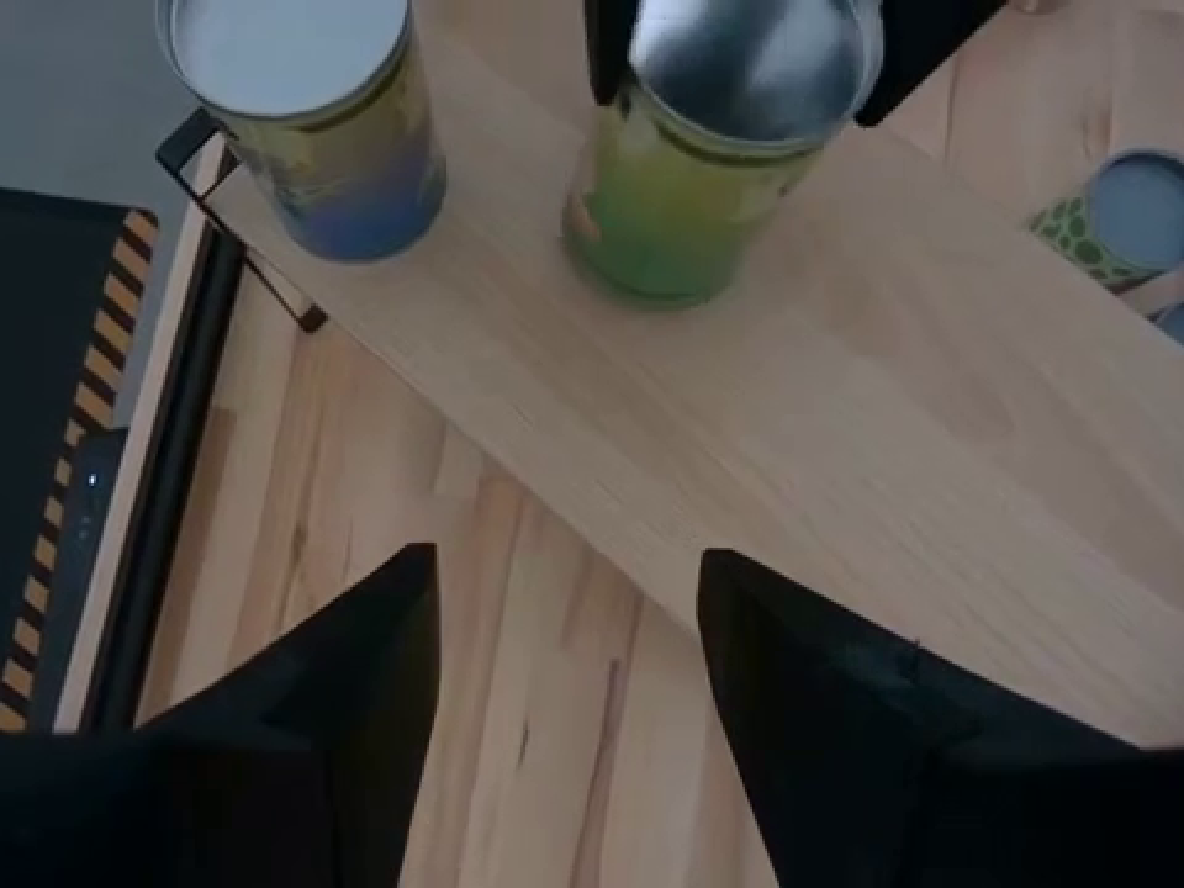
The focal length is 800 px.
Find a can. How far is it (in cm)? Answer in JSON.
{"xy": [751, 77], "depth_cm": 19.1}
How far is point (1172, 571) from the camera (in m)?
0.276
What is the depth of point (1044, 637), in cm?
27.3
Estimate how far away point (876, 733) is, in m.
0.065
